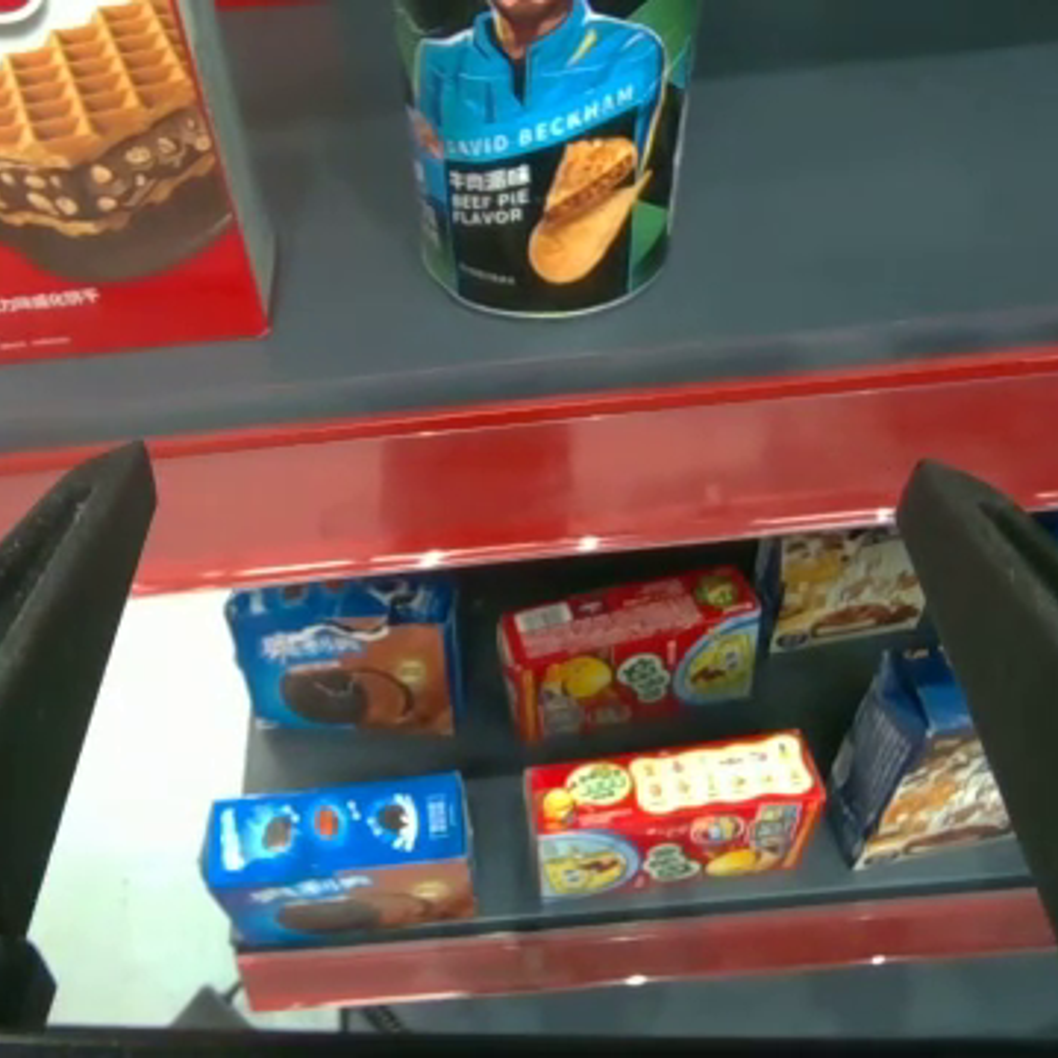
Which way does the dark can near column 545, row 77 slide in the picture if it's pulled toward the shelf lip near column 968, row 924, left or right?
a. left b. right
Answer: b. right
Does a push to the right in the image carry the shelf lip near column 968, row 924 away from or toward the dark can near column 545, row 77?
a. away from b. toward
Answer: a. away from
